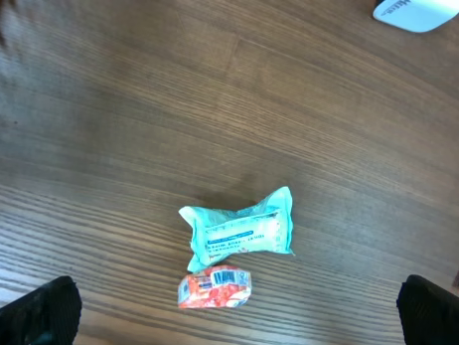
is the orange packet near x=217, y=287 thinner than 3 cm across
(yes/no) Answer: no
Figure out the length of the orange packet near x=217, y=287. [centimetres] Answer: 7.4 cm
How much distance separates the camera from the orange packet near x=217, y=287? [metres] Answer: 0.330 m
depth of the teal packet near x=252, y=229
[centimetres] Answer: 33.6 cm
